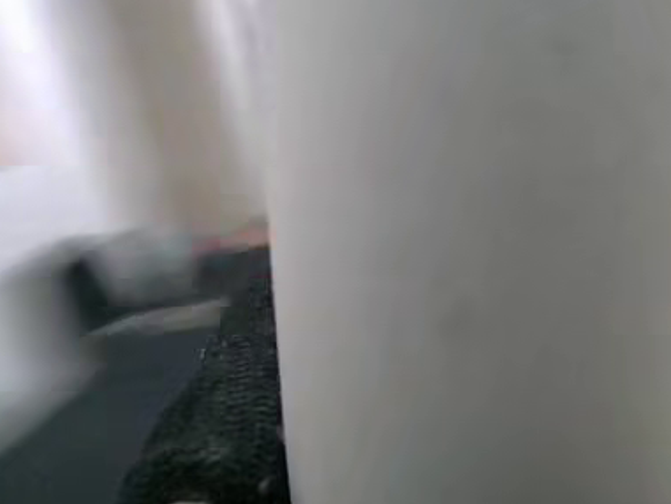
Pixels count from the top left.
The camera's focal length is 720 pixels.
Operator: distance camera the spot at pixel (497,129)
Robot: 5 centimetres.
Operator: Along the viewing direction, how far away is the spot at pixel (458,400)?
Robot: 5 centimetres.
Operator: Can you tell how far the spot at pixel (391,369) is from the camera?
Robot: 5 centimetres.
Operator: What is the depth value of the spot at pixel (564,214)?
Robot: 5 centimetres.
Operator: What distance separates the spot at pixel (552,20) from the camera?
Robot: 5 centimetres.
Operator: Is the spot at pixel (307,490) more than 8 centimetres from where the picture was taken? (Y/N)
Robot: N.
Operator: The spot at pixel (391,369) to the spot at pixel (497,129), how far?
Robot: 2 centimetres.
